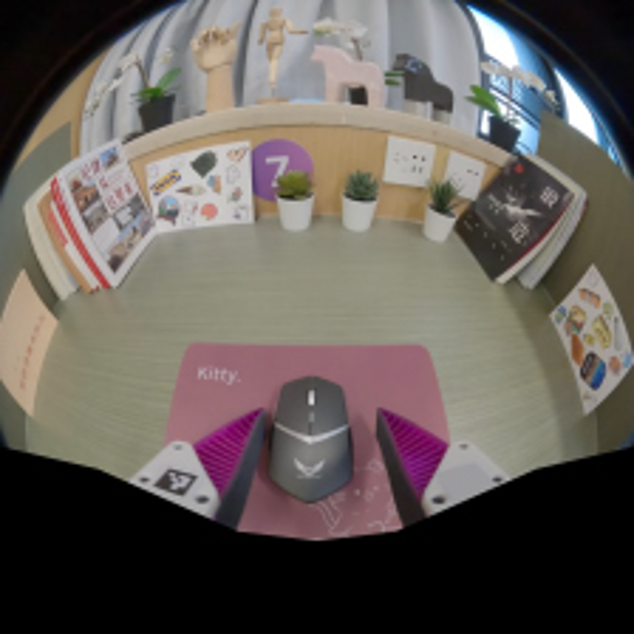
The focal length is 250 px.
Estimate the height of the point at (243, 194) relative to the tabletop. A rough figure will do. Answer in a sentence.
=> Relative to the tabletop, the height of the point at (243, 194) is 2 inches.
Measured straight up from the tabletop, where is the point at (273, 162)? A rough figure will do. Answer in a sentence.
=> Relative to the tabletop, the height of the point at (273, 162) is 4 inches.
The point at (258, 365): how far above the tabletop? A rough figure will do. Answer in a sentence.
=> Relative to the tabletop, the height of the point at (258, 365) is 0 inches.
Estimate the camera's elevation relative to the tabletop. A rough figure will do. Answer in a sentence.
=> The lens's height over the tabletop is 9 inches.
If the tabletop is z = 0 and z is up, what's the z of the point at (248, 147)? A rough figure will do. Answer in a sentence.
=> Measured up from the tabletop, the point at (248, 147) is at 5 inches.
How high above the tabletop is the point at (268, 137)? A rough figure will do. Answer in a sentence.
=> The point at (268, 137) is 6 inches above the tabletop.
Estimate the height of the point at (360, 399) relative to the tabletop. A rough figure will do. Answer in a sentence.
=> Measured up from the tabletop, the point at (360, 399) is at 0 inches.
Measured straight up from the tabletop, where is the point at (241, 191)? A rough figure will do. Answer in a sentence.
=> The point at (241, 191) is 2 inches above the tabletop.
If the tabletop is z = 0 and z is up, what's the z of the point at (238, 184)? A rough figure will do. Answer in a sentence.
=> Measured up from the tabletop, the point at (238, 184) is at 3 inches.
